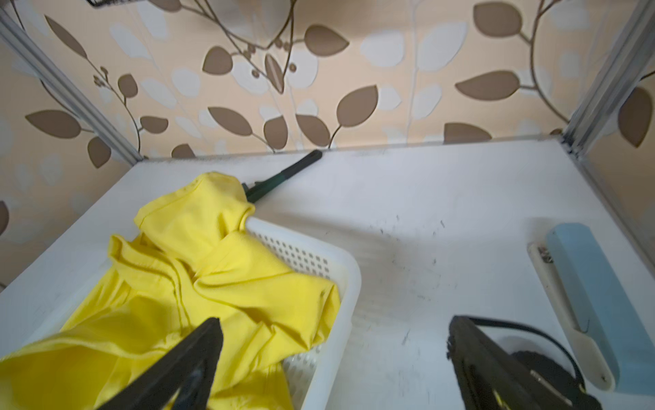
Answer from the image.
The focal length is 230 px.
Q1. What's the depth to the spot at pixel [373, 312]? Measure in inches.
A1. 12.0

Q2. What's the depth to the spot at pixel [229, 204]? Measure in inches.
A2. 12.6

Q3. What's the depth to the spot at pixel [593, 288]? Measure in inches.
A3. 8.9

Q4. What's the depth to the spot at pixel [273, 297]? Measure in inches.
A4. 11.1

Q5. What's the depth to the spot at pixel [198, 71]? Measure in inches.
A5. 20.1

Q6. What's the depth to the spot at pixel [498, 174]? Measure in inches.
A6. 16.1

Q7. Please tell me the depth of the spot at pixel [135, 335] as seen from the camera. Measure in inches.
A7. 10.8

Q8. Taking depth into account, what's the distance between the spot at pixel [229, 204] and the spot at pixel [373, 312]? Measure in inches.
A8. 9.5

